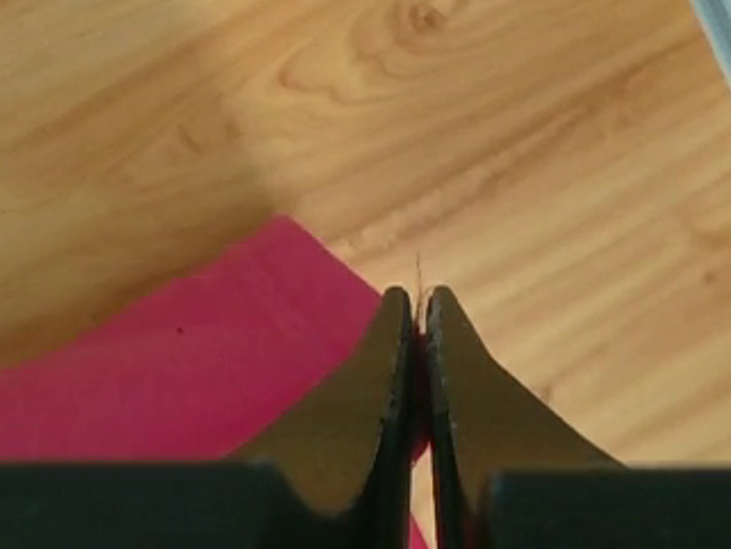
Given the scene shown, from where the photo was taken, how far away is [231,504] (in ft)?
0.116

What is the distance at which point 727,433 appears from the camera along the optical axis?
28.5 centimetres

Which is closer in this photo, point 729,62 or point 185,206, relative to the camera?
point 185,206

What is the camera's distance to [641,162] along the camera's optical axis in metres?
0.276

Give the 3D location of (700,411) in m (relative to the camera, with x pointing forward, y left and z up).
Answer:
(0.283, -0.109, -0.044)

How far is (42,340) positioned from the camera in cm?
25.6

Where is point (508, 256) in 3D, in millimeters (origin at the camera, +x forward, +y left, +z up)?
(272, -45, 6)

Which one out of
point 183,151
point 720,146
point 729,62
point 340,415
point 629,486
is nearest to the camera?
point 629,486

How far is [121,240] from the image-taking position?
0.843 ft

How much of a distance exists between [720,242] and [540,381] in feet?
0.247

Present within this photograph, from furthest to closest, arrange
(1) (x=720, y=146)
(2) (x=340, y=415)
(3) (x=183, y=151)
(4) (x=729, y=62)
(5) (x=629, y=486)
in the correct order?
(4) (x=729, y=62), (1) (x=720, y=146), (3) (x=183, y=151), (2) (x=340, y=415), (5) (x=629, y=486)

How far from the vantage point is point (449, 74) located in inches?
10.50

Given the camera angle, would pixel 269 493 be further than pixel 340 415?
No

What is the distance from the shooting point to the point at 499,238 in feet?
0.891

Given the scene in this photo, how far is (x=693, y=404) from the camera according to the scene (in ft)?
0.928

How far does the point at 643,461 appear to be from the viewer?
282 mm

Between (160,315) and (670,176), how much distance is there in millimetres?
163

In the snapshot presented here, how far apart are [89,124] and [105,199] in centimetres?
2.2

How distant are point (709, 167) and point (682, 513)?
0.269m

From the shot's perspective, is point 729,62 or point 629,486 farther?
point 729,62

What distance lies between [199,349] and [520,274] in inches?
3.88

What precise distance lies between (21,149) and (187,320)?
0.219 ft

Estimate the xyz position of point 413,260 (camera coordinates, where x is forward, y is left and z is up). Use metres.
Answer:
(0.268, -0.015, 0.004)
